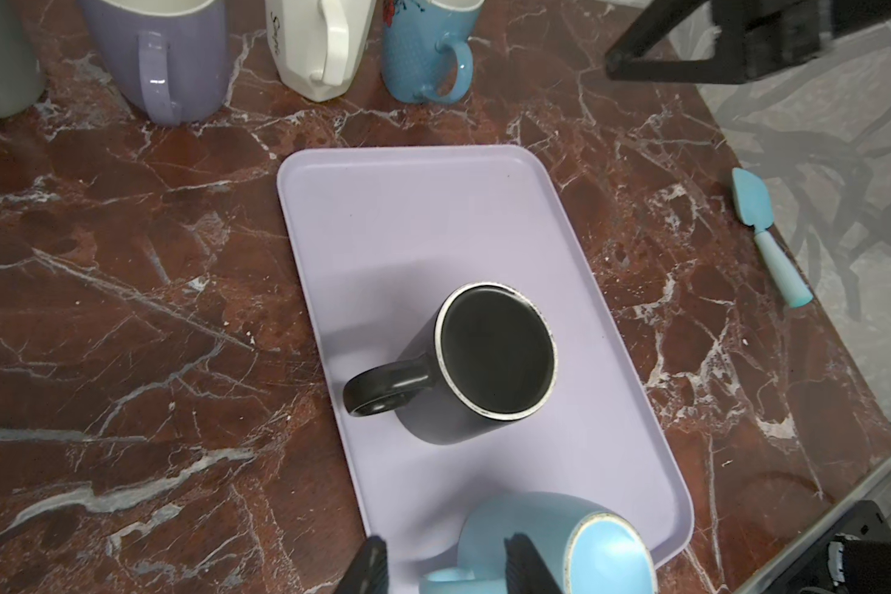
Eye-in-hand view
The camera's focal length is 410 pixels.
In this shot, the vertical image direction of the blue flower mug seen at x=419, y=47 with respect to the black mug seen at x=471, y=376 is up.
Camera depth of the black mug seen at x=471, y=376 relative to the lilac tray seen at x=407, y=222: closer.
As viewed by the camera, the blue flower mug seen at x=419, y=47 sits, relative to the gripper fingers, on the left.
